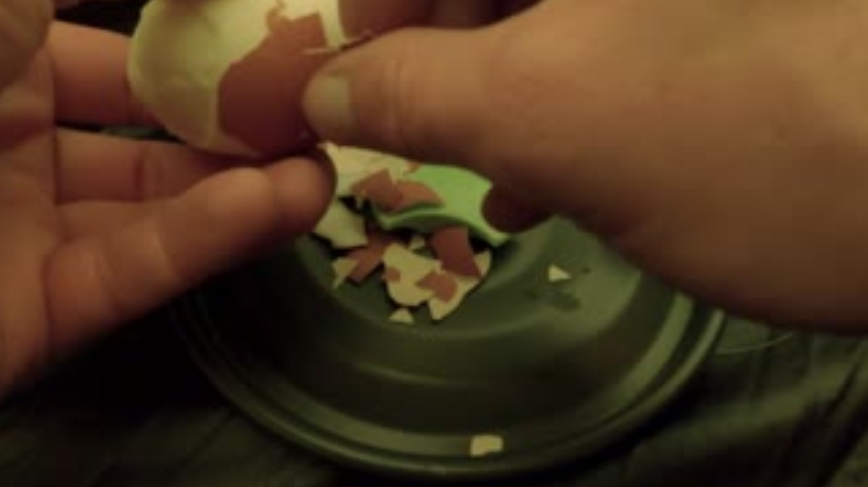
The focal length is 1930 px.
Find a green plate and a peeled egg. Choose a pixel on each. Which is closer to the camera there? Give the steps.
Green plate: at (455, 366), depth ≈ 54.2 cm
Peeled egg: at (236, 60), depth ≈ 48.2 cm
Comparison: 48.2 < 54.2
Answer: peeled egg
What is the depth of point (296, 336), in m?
0.549
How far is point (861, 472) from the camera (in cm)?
52.4
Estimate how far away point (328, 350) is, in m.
0.547
